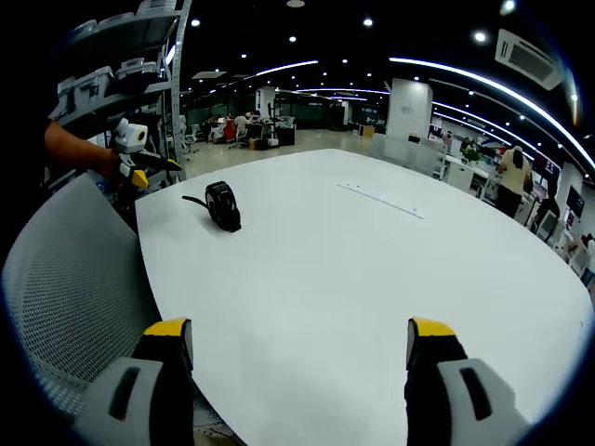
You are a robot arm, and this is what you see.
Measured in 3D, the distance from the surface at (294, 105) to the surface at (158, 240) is 672.8 cm.
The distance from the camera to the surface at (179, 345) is 7.3 cm.
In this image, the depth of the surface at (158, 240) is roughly 34.4 cm.
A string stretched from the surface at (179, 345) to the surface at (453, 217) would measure 69.9 cm.
